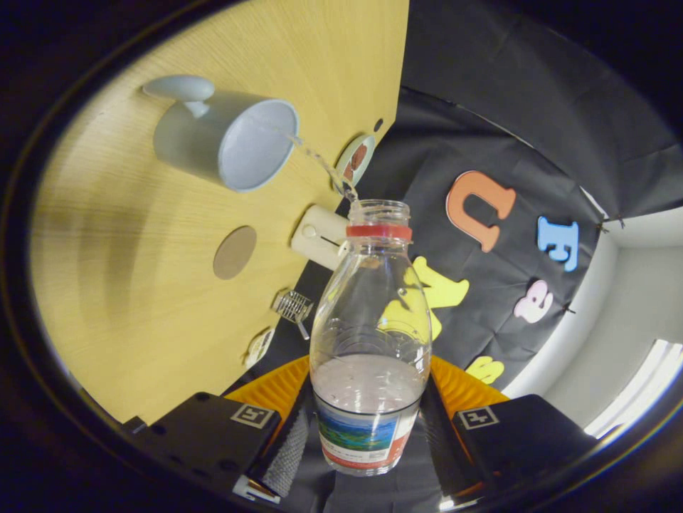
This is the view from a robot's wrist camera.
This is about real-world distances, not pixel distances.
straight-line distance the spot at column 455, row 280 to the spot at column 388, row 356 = 900 mm
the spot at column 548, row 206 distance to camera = 769 mm
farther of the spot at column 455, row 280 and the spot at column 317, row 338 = The spot at column 455, row 280
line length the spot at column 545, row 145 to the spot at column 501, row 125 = 231 mm
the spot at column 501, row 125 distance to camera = 674 mm
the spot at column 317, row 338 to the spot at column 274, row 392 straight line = 39 mm
